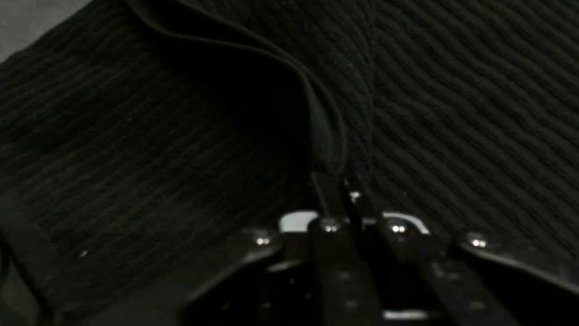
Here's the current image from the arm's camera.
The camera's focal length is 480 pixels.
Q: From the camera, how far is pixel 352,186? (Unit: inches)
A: 6.3
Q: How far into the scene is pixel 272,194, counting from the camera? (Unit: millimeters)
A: 214
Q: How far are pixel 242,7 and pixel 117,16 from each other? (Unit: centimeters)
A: 6.8
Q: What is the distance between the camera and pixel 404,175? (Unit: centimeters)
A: 22.4
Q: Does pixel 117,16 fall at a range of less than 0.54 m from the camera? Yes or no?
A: yes
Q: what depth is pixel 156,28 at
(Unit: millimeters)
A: 230
